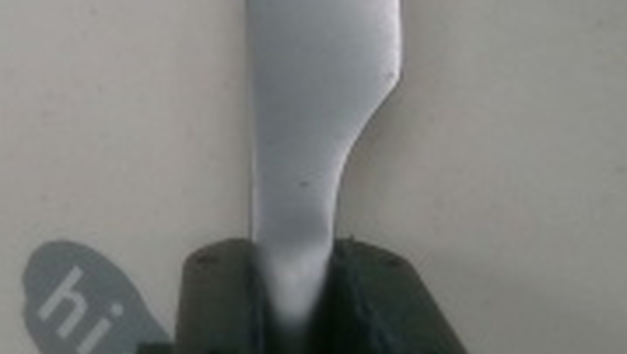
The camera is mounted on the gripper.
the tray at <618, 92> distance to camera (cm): 11.3
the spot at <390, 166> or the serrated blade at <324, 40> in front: serrated blade at <324, 40>
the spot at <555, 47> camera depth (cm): 11.5
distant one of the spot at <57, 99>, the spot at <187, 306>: spot at <57, 99>
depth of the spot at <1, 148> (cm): 12.0
